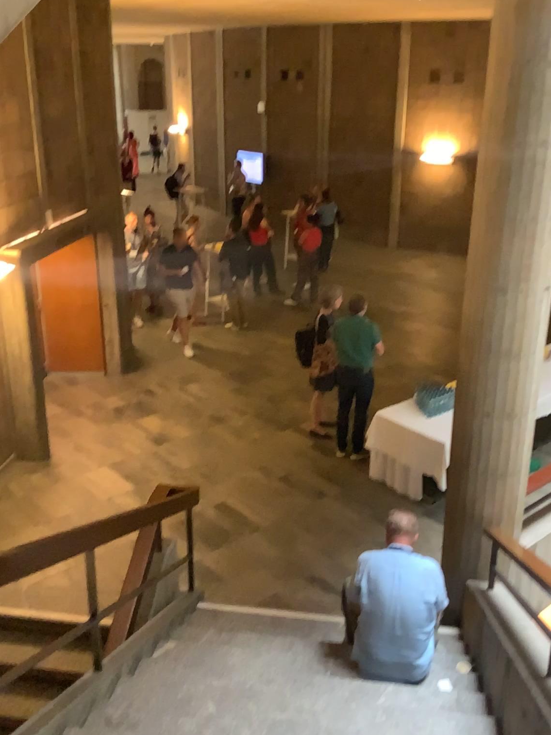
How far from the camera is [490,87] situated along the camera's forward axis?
4.34 m

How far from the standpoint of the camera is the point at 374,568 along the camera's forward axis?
4.45m

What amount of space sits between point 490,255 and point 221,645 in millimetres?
2921

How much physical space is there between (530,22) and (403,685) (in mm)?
3783

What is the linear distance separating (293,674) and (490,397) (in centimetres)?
208

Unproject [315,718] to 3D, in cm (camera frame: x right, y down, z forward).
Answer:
(20, 175, 391)

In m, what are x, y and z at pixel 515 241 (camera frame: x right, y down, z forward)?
(1.43, -0.75, 4.56)

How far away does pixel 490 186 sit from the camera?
4.53 meters

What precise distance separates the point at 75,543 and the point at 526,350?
9.66 ft

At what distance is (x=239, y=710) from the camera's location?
3.94m

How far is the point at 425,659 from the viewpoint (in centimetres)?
448

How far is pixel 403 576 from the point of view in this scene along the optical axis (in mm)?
4397

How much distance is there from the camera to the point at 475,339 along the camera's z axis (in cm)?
490

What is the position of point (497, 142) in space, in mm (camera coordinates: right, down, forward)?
(1282, -1296, 4403)

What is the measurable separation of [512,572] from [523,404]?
128cm

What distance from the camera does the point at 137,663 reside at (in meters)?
4.50

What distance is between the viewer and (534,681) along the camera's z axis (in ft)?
10.1
